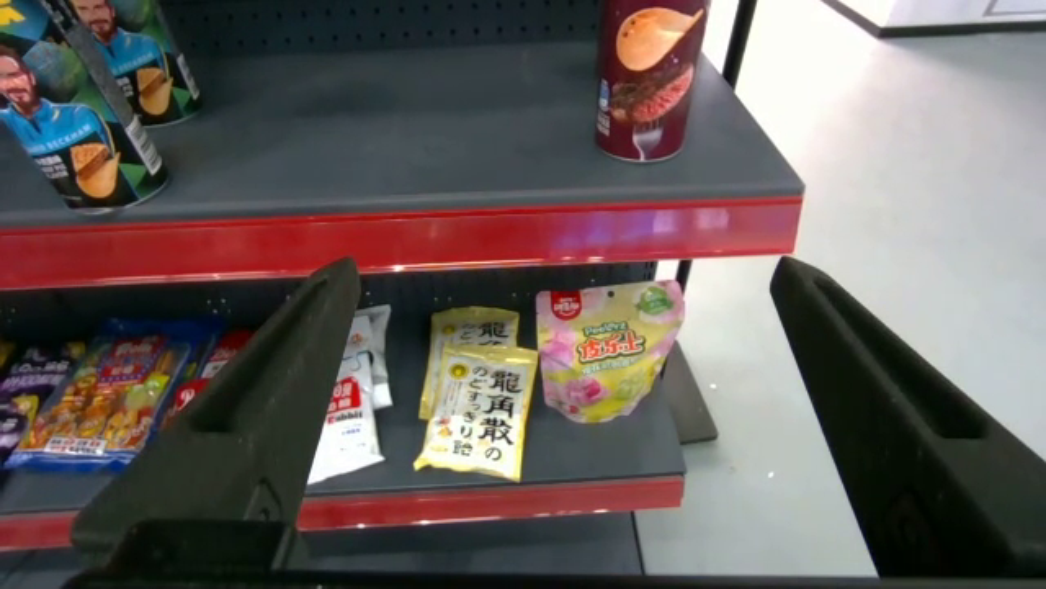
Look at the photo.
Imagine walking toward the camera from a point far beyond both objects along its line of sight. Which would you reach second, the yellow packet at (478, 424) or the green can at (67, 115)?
the green can
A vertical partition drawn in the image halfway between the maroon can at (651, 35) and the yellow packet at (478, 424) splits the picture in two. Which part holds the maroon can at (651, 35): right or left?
right
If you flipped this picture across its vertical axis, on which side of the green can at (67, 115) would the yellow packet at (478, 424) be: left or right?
left
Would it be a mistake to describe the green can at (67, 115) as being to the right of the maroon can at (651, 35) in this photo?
yes
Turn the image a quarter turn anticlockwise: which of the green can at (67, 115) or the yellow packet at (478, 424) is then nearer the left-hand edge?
the green can
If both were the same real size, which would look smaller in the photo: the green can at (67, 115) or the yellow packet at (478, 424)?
the yellow packet
